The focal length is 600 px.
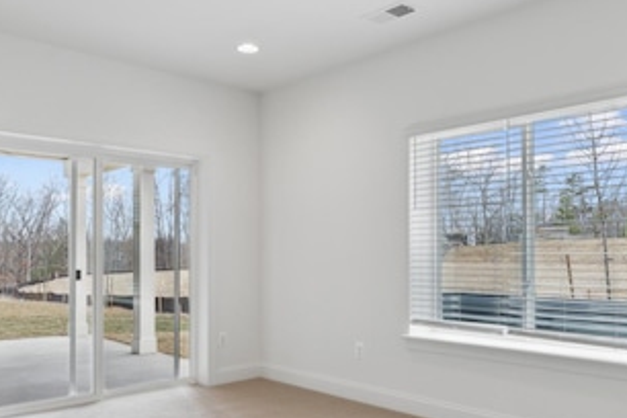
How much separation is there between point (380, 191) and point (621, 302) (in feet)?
6.40

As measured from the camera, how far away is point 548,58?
3776mm

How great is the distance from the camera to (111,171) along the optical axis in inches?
198

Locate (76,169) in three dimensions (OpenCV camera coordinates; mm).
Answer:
(-1870, -299, 4799)

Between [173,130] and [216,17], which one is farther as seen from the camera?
[173,130]

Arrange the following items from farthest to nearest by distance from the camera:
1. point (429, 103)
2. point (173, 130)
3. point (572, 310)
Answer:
point (173, 130) → point (429, 103) → point (572, 310)

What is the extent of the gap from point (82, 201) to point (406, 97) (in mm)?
2665

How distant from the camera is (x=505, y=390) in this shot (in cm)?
381

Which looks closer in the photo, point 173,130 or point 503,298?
point 503,298

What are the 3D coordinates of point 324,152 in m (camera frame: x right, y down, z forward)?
(0.09, -0.46, 5.22)

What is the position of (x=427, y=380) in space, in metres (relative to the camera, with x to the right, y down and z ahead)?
(0.82, 1.25, 4.28)

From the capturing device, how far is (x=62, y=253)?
4.71 m

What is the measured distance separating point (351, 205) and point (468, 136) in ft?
3.74

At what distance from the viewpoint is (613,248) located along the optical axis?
3.45 meters

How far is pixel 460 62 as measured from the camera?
4.25 meters

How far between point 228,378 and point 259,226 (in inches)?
57.7

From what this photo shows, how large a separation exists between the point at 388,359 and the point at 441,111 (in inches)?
74.4

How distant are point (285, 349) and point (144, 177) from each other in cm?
199

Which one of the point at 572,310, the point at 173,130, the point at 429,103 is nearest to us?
the point at 572,310

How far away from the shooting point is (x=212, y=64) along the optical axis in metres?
5.05

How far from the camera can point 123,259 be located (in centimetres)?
502

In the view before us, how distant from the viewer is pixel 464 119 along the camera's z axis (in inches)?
165

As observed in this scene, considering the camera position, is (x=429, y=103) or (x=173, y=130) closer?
(x=429, y=103)
